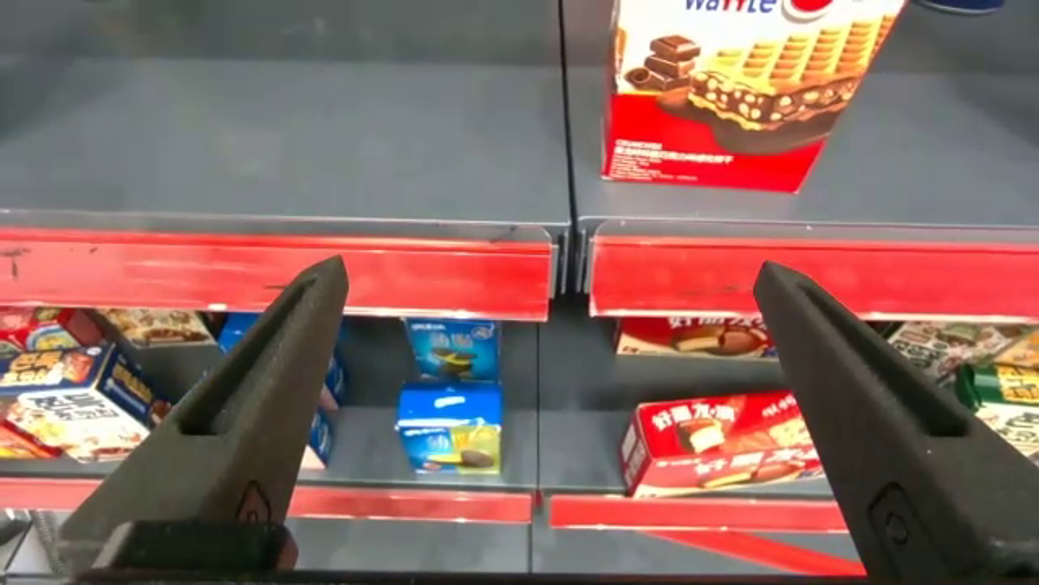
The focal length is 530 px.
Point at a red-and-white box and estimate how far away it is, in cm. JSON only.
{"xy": [737, 73], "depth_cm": 21.2}
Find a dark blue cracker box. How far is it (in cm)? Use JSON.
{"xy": [448, 415], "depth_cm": 48.7}
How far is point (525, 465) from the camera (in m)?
0.586
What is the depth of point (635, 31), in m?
0.203
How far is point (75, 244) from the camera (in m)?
0.258
